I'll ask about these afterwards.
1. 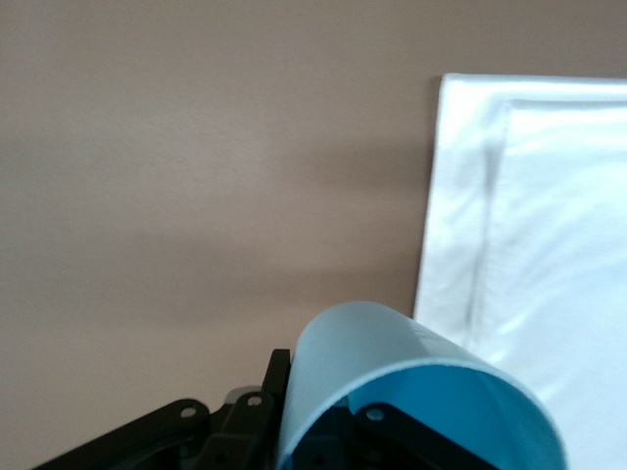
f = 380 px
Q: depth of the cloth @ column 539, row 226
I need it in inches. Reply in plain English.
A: That's 10.6 inches.
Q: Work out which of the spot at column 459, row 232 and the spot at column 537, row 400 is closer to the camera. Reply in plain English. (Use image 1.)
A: It looks like the spot at column 537, row 400 is nearer.
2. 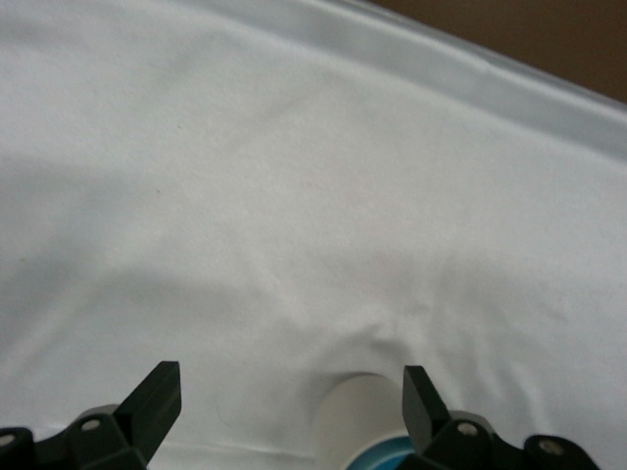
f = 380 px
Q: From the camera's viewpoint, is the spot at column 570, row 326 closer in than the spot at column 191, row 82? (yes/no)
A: no
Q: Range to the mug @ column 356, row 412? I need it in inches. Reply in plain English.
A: Approximately 10.2 inches.
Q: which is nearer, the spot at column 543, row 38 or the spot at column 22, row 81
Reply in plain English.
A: The spot at column 22, row 81 sits closer.
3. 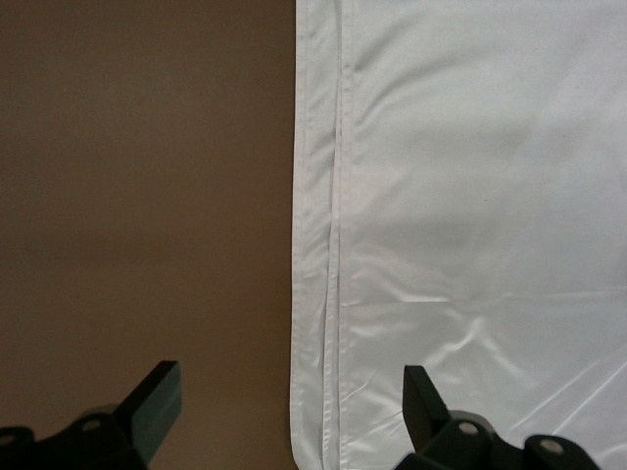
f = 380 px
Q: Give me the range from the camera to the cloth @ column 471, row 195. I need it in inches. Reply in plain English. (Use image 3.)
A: Roughly 16.3 inches from the viewpoint.
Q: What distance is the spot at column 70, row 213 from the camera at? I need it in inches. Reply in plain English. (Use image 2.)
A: Depth: 10.2 inches.
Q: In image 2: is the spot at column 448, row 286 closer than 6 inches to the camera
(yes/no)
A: no
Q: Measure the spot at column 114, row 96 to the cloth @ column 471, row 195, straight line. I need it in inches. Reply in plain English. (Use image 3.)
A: I'd say 15.1 inches.
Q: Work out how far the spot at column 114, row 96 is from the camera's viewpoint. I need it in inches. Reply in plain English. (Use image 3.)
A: Its depth is about 14.6 inches.
